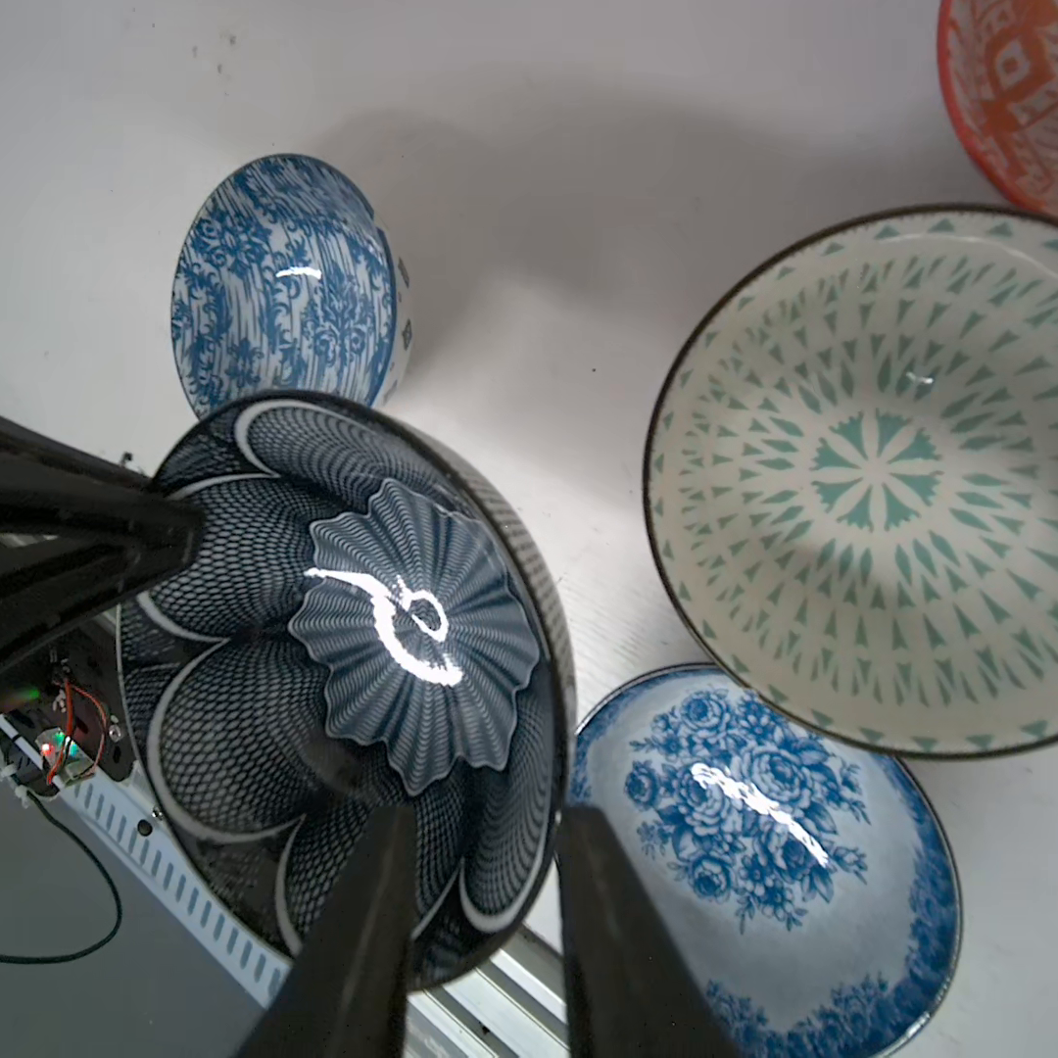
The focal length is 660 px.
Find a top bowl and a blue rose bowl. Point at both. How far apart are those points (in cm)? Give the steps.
Top bowl: pixel (954, 443), depth ~ 18.1 cm
Blue rose bowl: pixel (288, 312), depth ~ 31.3 cm
Difference across the image ~ 22.8 cm
Depth difference = 31.3 - 18.1 = 13.2 cm
Straight-line distance = sqrt(difference across the image**2 + depth difference**2) = sqrt(22.8**2 + 13.2**2) = 26.3 cm
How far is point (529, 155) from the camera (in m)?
0.270
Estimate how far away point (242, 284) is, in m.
0.304
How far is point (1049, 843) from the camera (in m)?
0.212
